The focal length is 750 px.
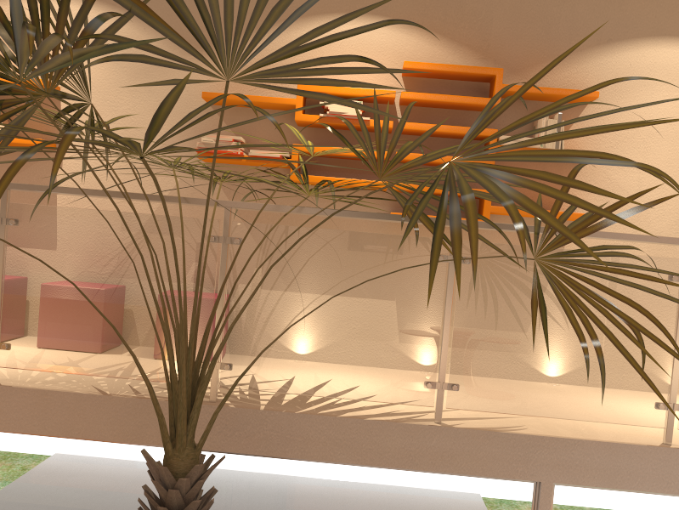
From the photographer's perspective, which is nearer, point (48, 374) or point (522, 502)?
point (522, 502)

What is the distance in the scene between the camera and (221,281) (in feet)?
10.9

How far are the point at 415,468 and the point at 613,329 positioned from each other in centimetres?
105

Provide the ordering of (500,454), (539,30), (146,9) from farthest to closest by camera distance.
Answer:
(539,30), (500,454), (146,9)

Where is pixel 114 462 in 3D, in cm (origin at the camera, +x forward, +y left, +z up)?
(333, 101, -93)

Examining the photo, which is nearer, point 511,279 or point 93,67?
point 511,279

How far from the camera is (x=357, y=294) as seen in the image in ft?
10.8

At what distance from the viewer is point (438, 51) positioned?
15.4 ft

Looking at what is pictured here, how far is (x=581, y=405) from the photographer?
3.26 meters

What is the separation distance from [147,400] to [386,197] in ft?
6.80

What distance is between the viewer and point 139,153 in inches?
64.4

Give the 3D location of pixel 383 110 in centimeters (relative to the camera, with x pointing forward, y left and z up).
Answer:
(470, -27, 90)

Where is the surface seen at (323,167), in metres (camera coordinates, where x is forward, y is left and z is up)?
(4.71, 0.10, 0.55)

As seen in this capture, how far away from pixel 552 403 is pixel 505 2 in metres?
2.60

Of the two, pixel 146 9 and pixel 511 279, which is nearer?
pixel 146 9

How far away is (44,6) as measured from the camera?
2.20 m

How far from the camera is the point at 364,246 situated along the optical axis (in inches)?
129

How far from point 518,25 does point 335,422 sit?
9.16ft

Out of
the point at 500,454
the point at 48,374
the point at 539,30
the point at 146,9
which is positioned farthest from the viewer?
the point at 539,30

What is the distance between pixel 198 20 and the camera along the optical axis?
4727 millimetres

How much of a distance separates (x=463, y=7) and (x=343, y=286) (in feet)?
7.50

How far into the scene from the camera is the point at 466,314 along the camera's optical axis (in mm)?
3274

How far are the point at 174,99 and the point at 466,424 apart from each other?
8.07ft
